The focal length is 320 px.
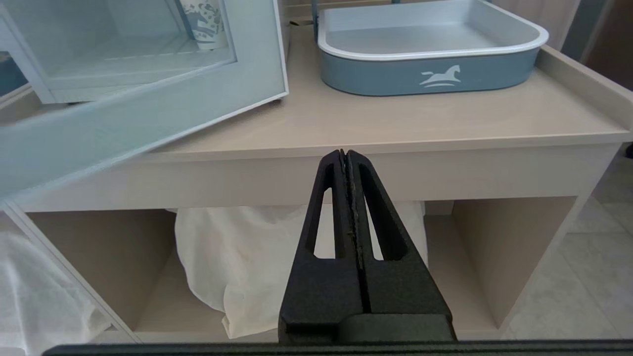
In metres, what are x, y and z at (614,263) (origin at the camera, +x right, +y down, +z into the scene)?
(1.077, 0.313, 1.161)

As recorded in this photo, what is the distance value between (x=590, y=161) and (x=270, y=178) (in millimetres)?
397

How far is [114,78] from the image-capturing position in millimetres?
469

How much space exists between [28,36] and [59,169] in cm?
25.1

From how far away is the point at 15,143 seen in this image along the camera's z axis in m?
0.31

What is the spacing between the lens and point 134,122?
0.36 m

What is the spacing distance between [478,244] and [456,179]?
42.5cm

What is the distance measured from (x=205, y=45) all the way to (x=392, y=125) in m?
0.32

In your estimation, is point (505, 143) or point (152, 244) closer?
point (505, 143)

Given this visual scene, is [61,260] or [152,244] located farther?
[152,244]

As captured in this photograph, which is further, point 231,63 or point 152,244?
point 152,244

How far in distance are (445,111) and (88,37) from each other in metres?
0.59

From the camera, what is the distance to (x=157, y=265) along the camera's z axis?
0.82 metres

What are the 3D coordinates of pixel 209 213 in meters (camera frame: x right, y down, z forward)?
(-0.205, 0.067, 0.602)

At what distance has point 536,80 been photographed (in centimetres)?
47.3

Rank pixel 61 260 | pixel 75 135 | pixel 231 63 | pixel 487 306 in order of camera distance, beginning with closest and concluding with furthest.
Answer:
pixel 75 135 → pixel 231 63 → pixel 61 260 → pixel 487 306

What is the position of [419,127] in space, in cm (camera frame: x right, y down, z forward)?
(12.3, -6.2, 39.5)

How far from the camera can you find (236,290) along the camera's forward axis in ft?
2.31

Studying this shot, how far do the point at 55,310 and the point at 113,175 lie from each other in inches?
21.49

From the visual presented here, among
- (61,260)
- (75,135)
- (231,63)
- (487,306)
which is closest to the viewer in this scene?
(75,135)

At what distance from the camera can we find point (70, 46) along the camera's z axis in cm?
50.8

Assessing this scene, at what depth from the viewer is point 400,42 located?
0.62 metres

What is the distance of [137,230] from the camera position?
0.75 metres
